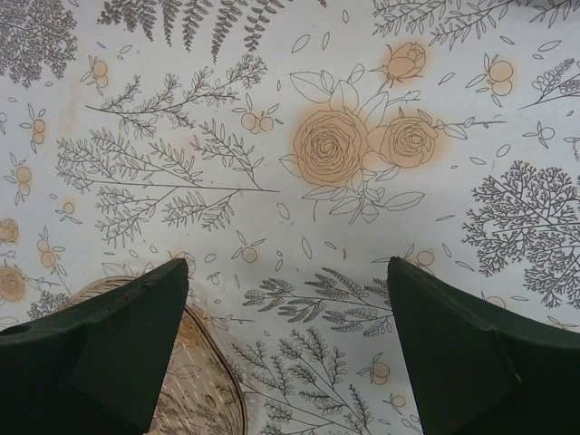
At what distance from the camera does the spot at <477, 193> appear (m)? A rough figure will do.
I'd estimate 0.18 metres.
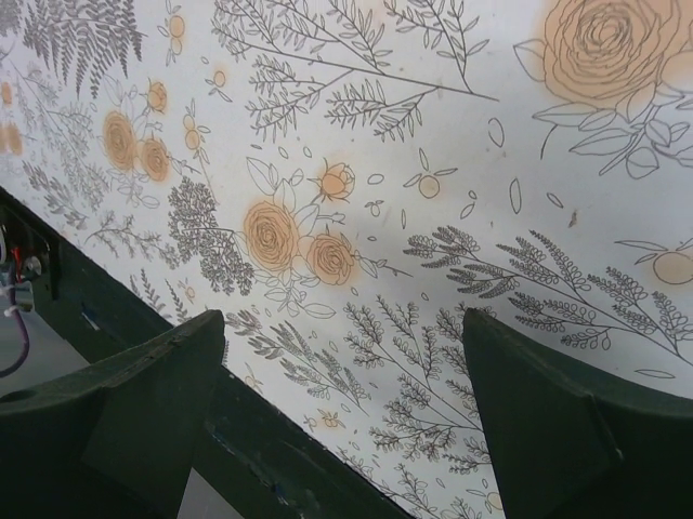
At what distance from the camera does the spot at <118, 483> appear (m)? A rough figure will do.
I'd estimate 0.08 metres.
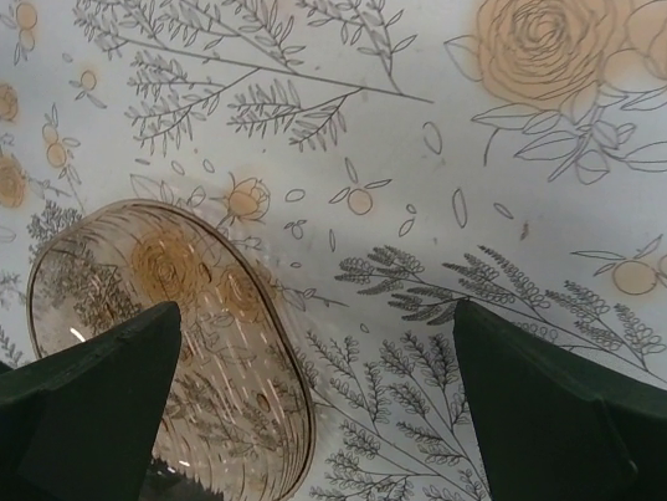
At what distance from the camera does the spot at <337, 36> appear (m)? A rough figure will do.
I'd estimate 0.16 metres.
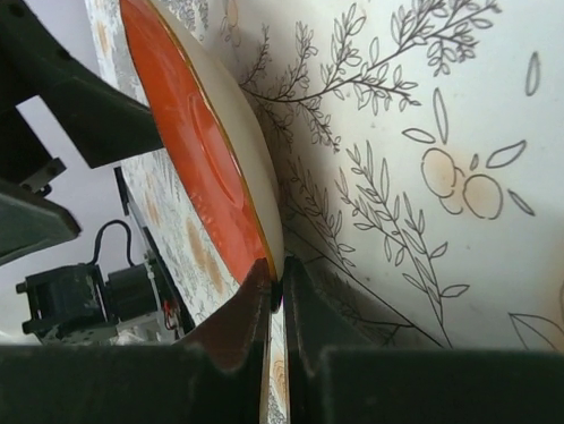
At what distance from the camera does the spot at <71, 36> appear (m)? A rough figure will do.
I'd estimate 0.66 metres.
